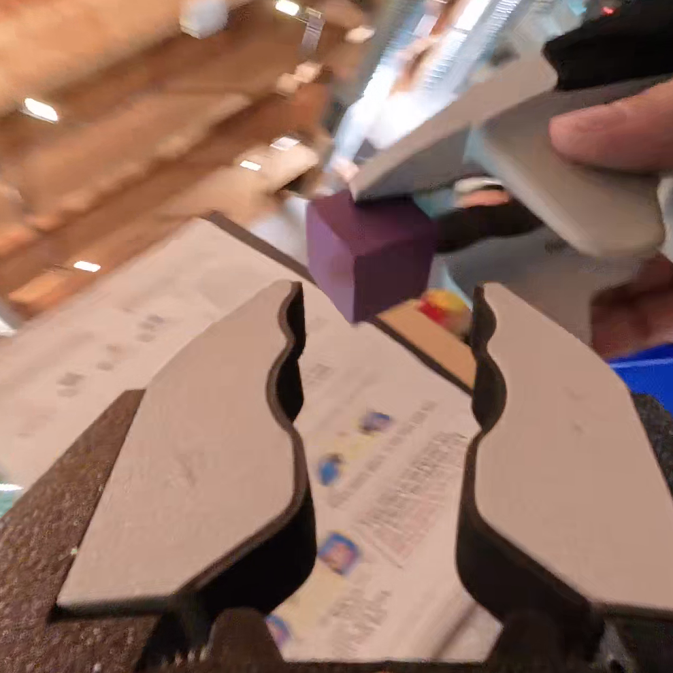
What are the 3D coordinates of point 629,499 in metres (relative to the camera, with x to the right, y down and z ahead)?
(0.040, 0.022, 0.070)

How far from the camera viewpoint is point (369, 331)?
1.574ft

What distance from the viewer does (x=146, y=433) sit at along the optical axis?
0.283 feet

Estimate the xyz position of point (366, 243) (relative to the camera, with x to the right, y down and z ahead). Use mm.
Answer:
(9, -22, 131)

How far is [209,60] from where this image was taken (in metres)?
4.776

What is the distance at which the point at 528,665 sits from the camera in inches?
2.02

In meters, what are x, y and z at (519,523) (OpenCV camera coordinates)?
(0.024, 0.024, 0.068)

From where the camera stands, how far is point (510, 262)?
16.9 cm

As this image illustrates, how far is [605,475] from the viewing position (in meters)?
0.073

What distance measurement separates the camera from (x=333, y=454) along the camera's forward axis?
414mm

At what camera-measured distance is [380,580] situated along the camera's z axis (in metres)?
0.356

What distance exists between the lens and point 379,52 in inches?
192.09
